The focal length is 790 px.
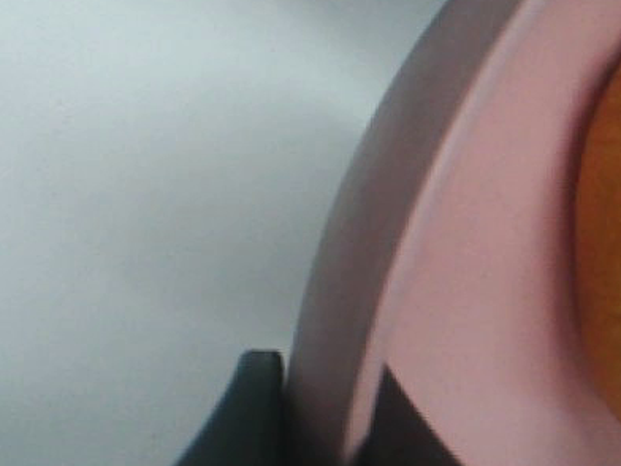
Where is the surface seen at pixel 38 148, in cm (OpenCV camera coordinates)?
(-8.6, -2.7, 24.9)

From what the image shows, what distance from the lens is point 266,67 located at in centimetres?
29.8

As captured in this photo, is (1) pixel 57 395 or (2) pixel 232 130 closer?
(1) pixel 57 395

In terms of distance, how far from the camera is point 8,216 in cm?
24.6

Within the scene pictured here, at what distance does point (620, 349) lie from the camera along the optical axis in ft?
0.49

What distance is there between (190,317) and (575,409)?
0.538 ft

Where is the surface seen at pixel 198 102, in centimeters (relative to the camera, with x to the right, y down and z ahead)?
(-4.0, -4.7, 28.2)

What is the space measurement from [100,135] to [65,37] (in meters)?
0.03

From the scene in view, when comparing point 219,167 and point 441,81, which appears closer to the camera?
point 441,81

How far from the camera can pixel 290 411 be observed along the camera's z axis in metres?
0.10

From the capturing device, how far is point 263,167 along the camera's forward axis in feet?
1.00

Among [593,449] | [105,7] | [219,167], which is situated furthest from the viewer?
[219,167]

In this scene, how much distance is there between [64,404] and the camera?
26.8cm

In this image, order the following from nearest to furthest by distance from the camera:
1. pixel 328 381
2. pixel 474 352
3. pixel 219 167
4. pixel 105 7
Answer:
pixel 328 381 → pixel 474 352 → pixel 105 7 → pixel 219 167

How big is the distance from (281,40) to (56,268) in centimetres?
11.9

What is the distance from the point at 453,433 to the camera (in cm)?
14.2

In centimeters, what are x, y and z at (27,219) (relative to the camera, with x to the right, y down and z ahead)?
(-8.9, -0.4, 25.0)

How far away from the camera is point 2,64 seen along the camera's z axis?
0.781ft

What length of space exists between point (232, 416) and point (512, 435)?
0.248 ft

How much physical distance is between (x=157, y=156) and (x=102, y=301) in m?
0.05

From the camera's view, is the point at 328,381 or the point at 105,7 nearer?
the point at 328,381

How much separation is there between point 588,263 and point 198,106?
0.17 m

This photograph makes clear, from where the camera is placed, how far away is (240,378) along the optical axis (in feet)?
0.35
